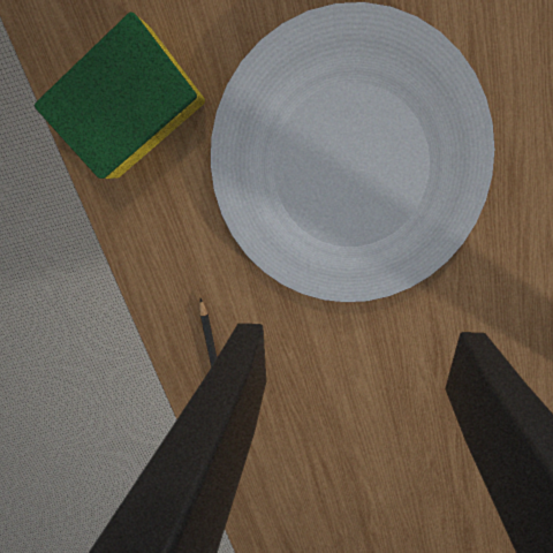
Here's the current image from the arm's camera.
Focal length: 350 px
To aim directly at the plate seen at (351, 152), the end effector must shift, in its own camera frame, up.
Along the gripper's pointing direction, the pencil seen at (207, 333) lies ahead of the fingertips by 8 in.
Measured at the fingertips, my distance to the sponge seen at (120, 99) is 11 in.
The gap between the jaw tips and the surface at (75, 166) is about 13 in.
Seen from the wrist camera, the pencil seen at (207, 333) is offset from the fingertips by 5 in to the left.
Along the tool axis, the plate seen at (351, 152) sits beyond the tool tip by 9 in.
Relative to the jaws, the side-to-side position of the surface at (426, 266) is 3 in to the right.
